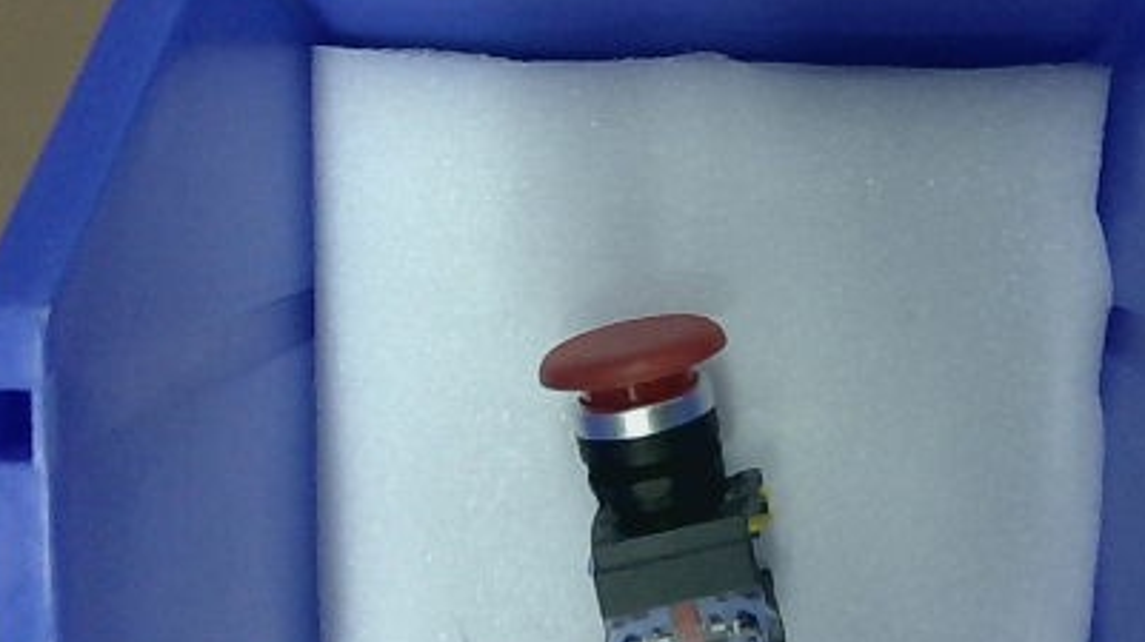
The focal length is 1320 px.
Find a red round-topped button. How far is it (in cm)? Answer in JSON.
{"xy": [626, 366], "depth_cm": 25.8}
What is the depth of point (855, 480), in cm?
28.4
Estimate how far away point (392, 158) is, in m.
0.278
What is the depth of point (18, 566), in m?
0.188
